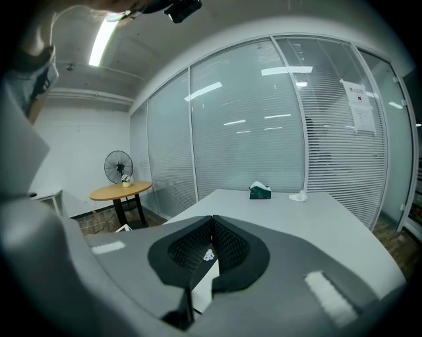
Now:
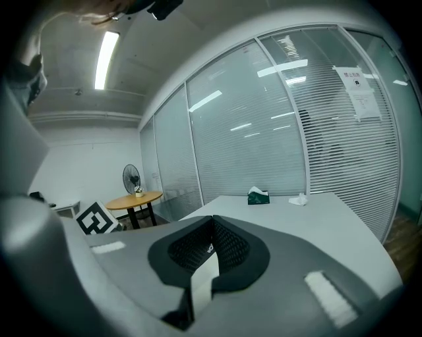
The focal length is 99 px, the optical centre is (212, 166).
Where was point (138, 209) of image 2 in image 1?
[123, 200]
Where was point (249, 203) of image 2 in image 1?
[251, 197]
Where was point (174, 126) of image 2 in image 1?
[170, 112]
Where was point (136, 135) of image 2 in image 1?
[126, 119]
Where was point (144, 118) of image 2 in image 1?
[137, 102]
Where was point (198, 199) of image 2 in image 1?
[192, 192]
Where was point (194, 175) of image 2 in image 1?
[189, 166]
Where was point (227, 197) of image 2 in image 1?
[224, 190]
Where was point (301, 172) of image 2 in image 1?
[299, 171]
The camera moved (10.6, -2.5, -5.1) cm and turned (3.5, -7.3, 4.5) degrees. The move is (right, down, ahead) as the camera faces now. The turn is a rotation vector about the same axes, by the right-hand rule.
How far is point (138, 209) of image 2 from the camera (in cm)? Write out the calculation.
Same point in image 1: (123, 200)
Lens distortion: too large to triangulate
Depth by eye ≈ 232.0 cm
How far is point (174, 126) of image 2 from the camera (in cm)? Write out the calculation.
Same point in image 1: (170, 112)
Lens distortion: too large to triangulate
Depth by eye ≈ 138.2 cm
